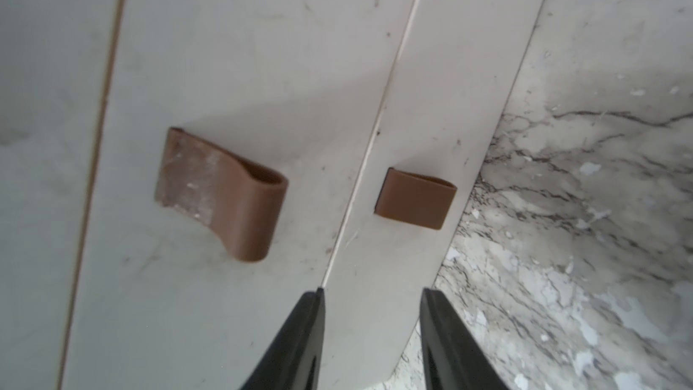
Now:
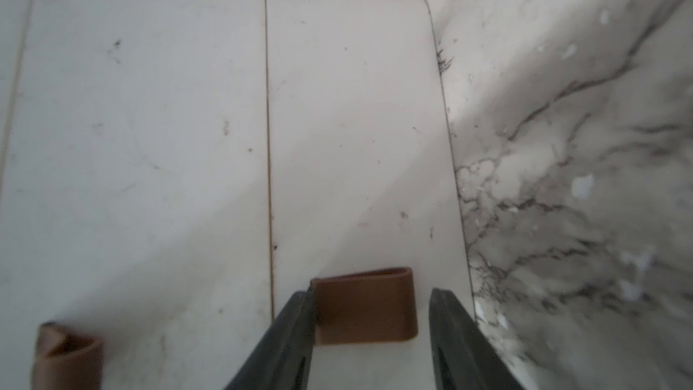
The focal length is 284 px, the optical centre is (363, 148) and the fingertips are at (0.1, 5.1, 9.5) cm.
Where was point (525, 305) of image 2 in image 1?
[501, 210]
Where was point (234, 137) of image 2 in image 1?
[380, 14]
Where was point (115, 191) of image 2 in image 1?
[263, 14]
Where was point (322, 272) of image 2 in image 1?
[397, 164]
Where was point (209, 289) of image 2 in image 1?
[320, 148]
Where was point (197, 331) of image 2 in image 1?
[302, 177]
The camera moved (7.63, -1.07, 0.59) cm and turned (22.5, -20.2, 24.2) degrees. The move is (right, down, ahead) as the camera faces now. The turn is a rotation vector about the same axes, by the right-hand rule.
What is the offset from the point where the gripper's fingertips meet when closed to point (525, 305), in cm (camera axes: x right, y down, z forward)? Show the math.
Match in image 1: (501, 210)
Lens distortion: small
Without the rotation = (501, 210) rotated by (-22.5, 20.2, -24.2) degrees = (752, 258)
Shift in x = 752 - 525 = 227 px
Pixels from centre = 752 - 363 = 389 px
Depth = (focal length * move right - pixels from centre * move ahead) / shift = (284 * 7.63 - 389 * 0.59) / 227 = (2166.92 - 229.51) / 227 = 1937.41 / 227 = 8.5 cm
Right of the camera ≈ 4.9 cm
Down from the camera ≈ 4.4 cm
From the fingertips = (right, down, depth) - fingertips = (4.9, 4.4, 8.5) - (0.1, 5.1, 9.5) = (4.8, -0.7, -1.0) cm
Between the fingers? maybe
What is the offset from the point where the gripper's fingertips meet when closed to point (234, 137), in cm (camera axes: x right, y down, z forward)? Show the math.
Match in image 1: (380, 14)
Lens distortion: small
Without the rotation = (380, 14) rotated by (-22.5, 20.2, -24.2) degrees = (445, 113)
Shift in x = 445 - 234 = 211 px
Pixels from centre = 445 - 363 = 82 px
Depth = (focal length * move right - pixels from centre * move ahead) / shift = (284 * 7.63 - 82 * 0.59) / 211 = (2166.92 - 48.38) / 211 = 2118.54 / 211 = 10.0 cm
Right of the camera = (x - centre x) * depth / focal length = (234 - 363) * 10.0 / 284 = -4.5 cm
Down from the camera = (y - centre y) * depth / focal length = (137 - 148) * 10.0 / 284 = -0.4 cm
From the fingertips = (right, down, depth) - fingertips = (-4.5, -0.4, 10.0) - (0.1, 5.1, 9.5) = (-4.6, -5.5, 0.5) cm
Between the fingers? no
